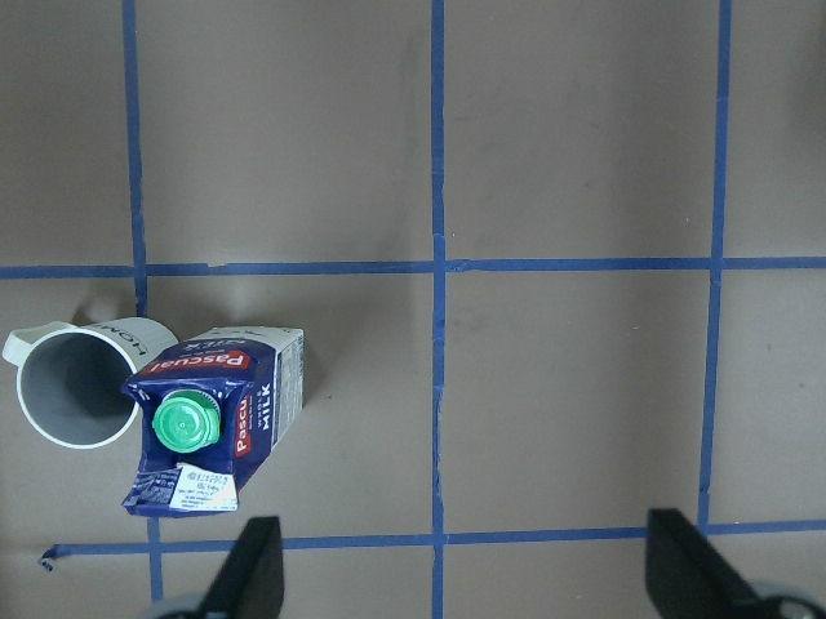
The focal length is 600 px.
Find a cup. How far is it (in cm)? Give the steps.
Pixel: (71, 388)
Edges: (89, 323), (95, 448)
Span in pixels = sqrt((95 - 89)^2 + (448 - 323)^2) = 125 px
Real span ≈ 8.6 cm
Distance = focal length * real span / span in pixels = 600 * 8.6 / 125 = 41.3 cm
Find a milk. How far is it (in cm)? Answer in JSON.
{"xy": [208, 418], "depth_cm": 31.1}
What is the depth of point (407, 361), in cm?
51.0
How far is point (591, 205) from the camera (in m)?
0.503
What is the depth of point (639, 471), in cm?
53.0
